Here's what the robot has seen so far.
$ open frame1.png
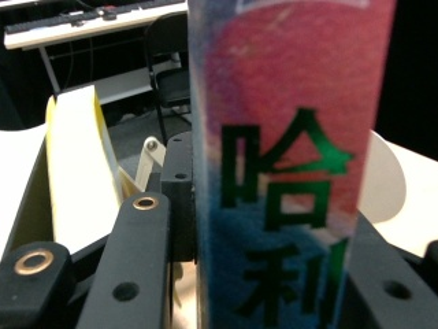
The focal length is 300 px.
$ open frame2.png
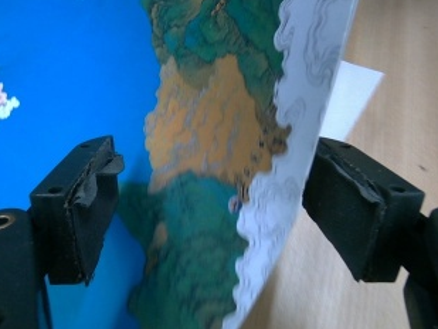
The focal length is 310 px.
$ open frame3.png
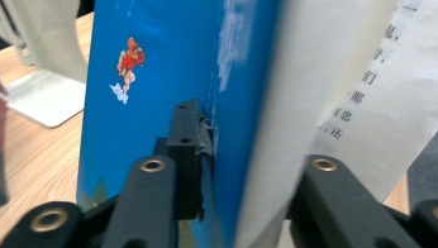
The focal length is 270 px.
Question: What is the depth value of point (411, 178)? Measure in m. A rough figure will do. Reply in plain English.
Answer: It's roughly 1.1 m from the lens.

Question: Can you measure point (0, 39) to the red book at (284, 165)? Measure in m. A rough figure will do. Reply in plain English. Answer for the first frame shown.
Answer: Somewhere around 1.7 m.

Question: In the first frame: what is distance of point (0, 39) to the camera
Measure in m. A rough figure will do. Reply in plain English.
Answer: That's 1.3 m.

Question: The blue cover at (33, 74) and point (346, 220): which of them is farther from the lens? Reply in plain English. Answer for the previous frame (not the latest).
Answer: I'd go with the blue cover at (33, 74).

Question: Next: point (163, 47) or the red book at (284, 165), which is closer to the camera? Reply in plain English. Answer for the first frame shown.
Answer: the red book at (284, 165)

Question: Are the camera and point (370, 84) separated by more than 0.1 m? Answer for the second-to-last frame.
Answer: yes

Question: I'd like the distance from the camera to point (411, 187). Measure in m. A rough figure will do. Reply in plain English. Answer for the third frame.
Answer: 1.1 m.

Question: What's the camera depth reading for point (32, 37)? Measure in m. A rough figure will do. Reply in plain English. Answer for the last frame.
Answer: Roughly 0.4 m.

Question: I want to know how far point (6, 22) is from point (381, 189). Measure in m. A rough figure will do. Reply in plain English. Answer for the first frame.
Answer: Estimated: 1.7 m.

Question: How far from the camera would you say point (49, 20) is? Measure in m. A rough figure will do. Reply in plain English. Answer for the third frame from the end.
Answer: Estimated at 1.3 m.

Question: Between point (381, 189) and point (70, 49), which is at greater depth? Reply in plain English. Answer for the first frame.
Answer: Point (70, 49), by depth.

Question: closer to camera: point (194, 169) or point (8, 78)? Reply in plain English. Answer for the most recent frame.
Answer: Point (194, 169) is closer to the camera.

